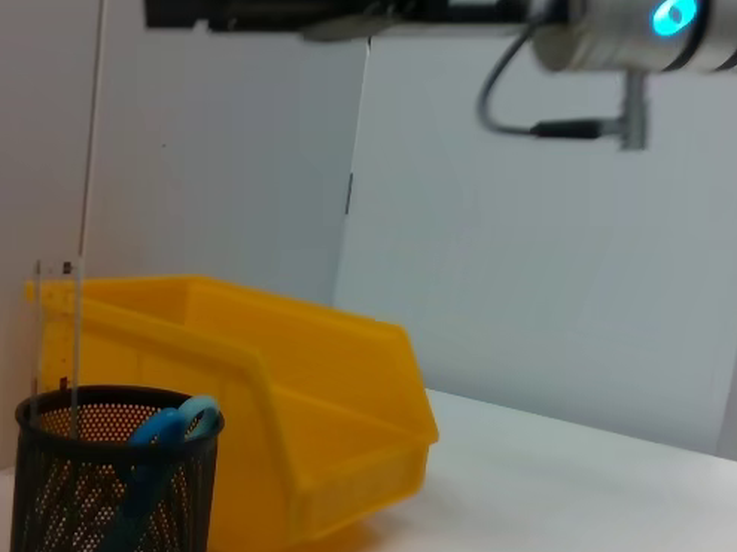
depth at the surface at 541,265 - 89 centimetres
the surface at 115,293 depth (from camera) - 59 centimetres
distance from camera to the surface at 699,307 - 84 centimetres
nearer item, the surface at 113,27 vs the surface at 201,90 - the surface at 113,27
depth of the surface at 149,517 - 35 centimetres
depth to the surface at 517,517 - 60 centimetres
